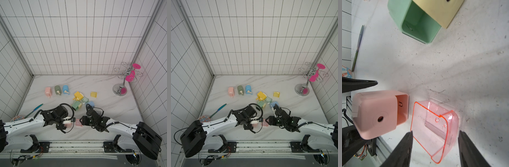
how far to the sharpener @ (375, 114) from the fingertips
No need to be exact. 4 in
